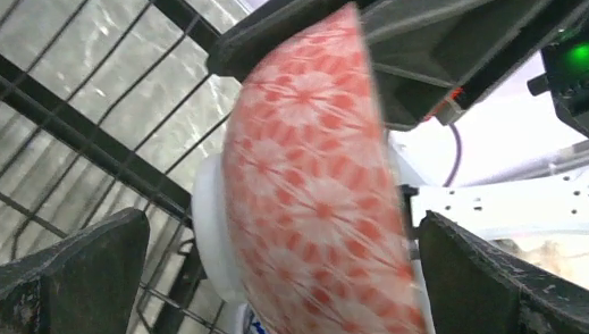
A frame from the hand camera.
depth to pixel [154, 151] = 51.8cm
closer to camera (pixel [89, 303] vs pixel [165, 76]) = pixel [89, 303]
camera range to pixel [94, 180] = 45.8cm
proximity winner pixel [151, 331] vs pixel [300, 2] = pixel [300, 2]
distance from camera to pixel [241, 31] = 13.9cm
